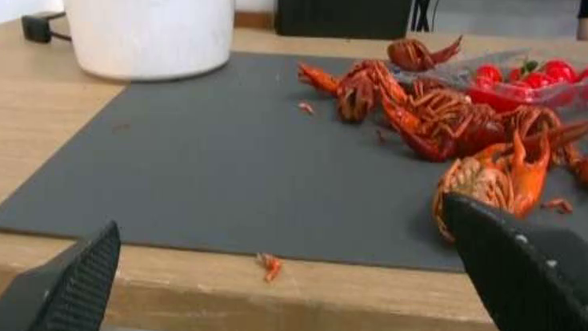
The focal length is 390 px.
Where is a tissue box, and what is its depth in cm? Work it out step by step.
Location: (319, 4)
Edges: (278, 2), (410, 9)
Span in the image = √((410 − 278)² + (9 − 2)²) = 132 px
Physical span ≈ 22.7 cm
Depth = focal length × physical span ÷ span in the image = 390 × 22.7 ÷ 132 = 67.1 cm
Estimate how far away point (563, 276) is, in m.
0.075
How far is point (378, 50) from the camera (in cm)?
61.2
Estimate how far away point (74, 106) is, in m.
0.368
